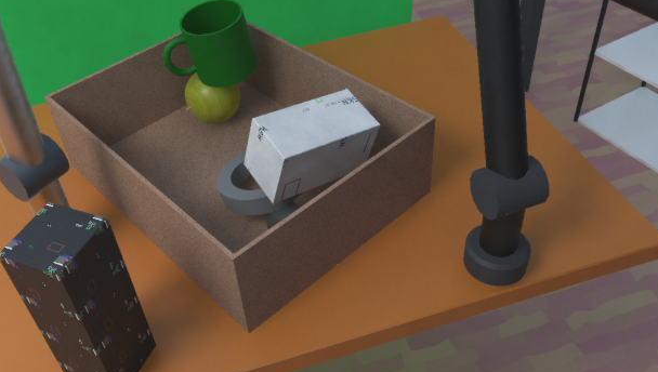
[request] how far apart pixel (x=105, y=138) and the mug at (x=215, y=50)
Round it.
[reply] 22 cm
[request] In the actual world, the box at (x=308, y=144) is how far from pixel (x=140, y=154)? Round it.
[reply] 33 cm
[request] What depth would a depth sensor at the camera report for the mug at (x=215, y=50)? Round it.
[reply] 85 cm
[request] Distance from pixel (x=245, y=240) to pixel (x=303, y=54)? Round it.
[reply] 27 cm
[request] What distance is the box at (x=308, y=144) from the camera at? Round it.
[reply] 71 cm
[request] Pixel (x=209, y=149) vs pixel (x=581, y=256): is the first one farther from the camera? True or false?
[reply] True
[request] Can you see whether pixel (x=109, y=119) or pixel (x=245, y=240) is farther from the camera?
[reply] Pixel (x=109, y=119)
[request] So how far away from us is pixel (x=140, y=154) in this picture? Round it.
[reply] 93 cm
